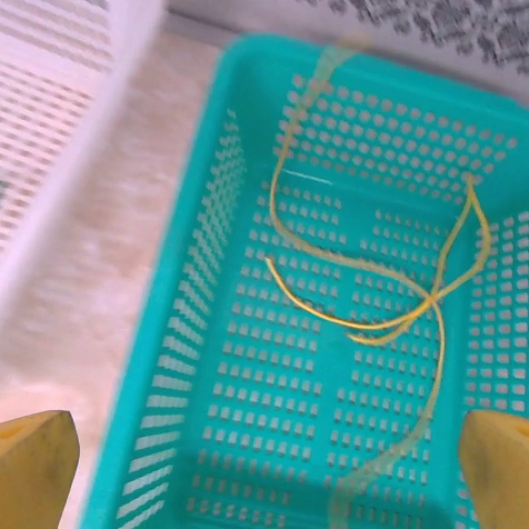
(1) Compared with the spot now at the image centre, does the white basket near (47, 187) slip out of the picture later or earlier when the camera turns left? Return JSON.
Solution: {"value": "later"}
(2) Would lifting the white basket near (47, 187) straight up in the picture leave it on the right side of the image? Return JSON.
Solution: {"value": "no"}
